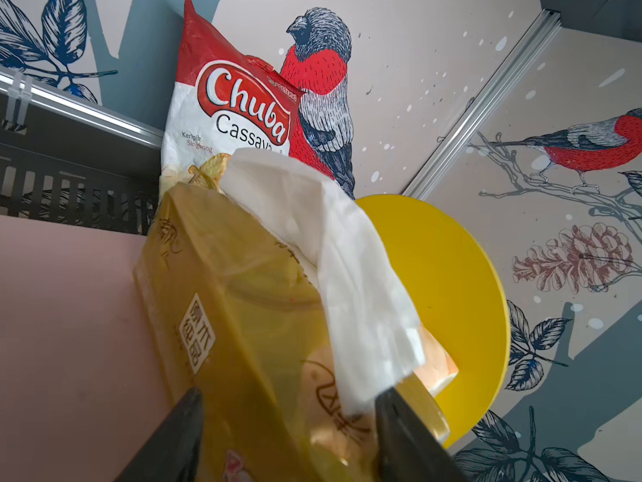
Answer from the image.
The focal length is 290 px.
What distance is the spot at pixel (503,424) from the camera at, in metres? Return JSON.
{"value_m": 0.625}
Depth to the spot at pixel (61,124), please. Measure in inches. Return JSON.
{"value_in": 10.0}
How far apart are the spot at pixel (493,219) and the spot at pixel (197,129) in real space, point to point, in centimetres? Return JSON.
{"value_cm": 63.0}
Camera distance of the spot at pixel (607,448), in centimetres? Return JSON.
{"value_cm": 53.8}
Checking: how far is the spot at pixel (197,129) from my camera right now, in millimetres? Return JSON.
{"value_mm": 291}
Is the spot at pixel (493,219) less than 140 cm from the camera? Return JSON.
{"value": true}
